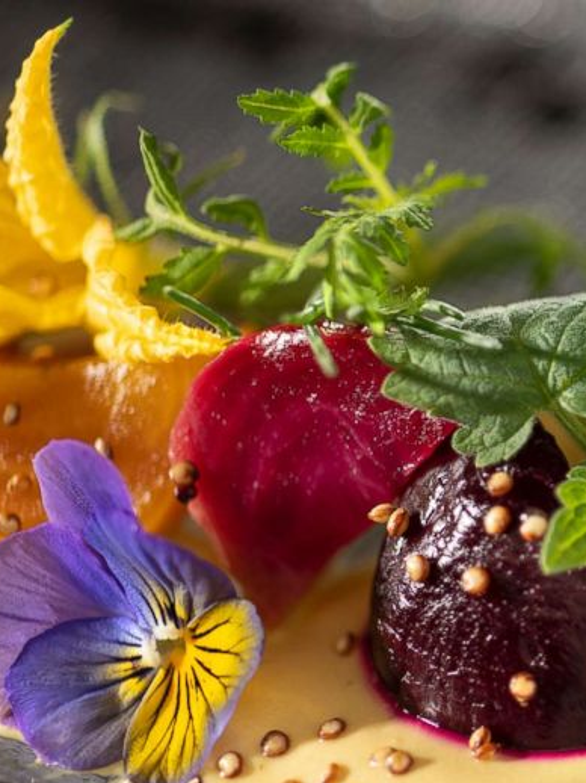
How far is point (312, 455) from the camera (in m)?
0.258
